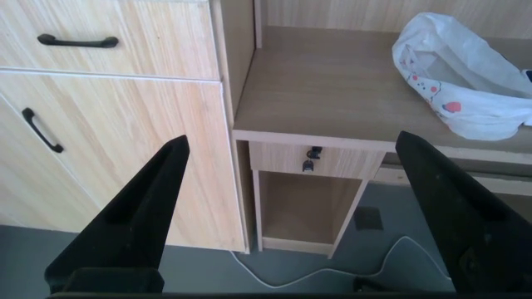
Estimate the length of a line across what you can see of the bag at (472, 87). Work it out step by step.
Real size: about 34.0 cm
Endpoints: (408, 23), (516, 131)
Size in the image = sqrt((516 - 408)^2 + (131 - 23)^2) = 153 px
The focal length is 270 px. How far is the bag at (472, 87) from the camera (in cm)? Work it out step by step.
Depth = focal length * real size / size in the image = 270 * 34.0 / 153 = 60.0 cm
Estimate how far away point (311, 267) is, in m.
1.070
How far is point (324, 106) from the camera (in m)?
0.597
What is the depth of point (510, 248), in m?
0.069
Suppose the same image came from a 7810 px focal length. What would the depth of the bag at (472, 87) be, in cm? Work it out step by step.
Depth = focal length * real size / size in the image = 7810 * 34.0 / 153 = 1735.6 cm
